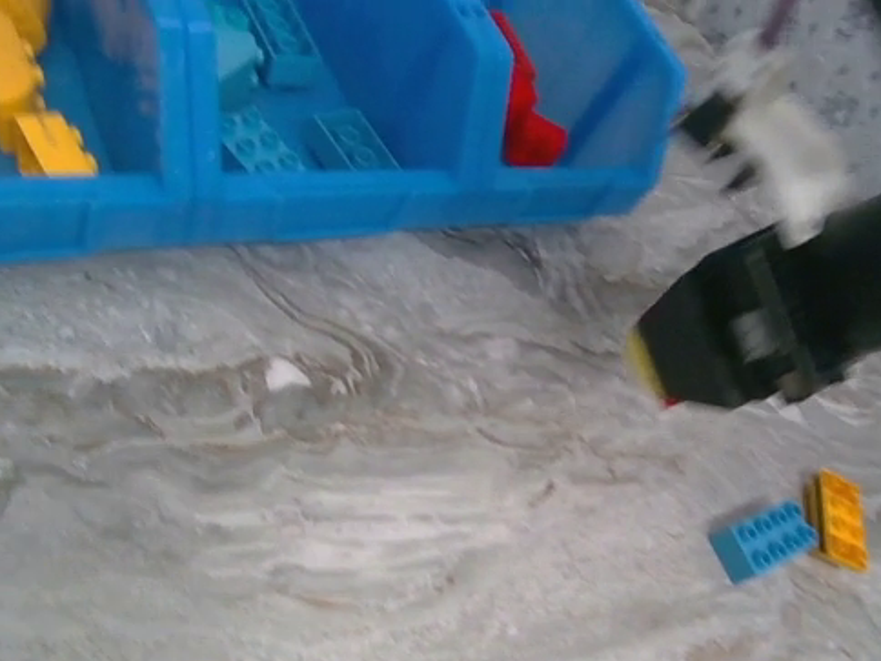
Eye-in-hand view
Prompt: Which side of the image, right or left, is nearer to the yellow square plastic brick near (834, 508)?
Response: right

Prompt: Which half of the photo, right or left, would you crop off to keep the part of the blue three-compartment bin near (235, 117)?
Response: right

